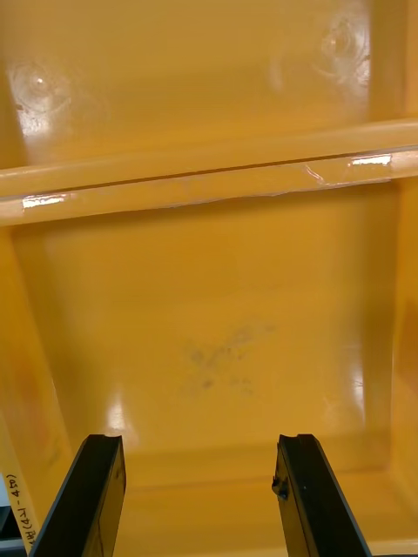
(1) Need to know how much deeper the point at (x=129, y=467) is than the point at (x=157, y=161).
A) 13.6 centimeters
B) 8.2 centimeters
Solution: A
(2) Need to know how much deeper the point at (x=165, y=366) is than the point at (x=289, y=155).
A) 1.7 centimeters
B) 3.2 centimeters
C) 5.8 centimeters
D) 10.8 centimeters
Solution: D
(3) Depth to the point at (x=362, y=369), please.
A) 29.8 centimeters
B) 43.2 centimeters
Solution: A
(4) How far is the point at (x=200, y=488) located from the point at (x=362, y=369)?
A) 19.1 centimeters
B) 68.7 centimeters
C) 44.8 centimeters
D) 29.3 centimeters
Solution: A
